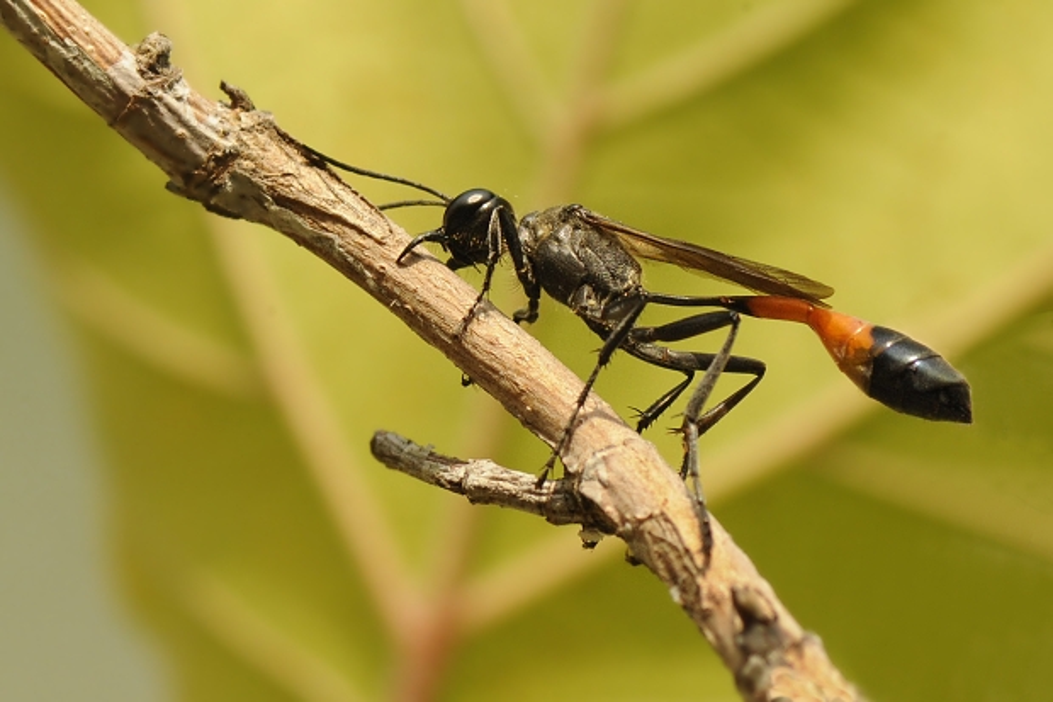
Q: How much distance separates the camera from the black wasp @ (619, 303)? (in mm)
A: about 57 millimetres
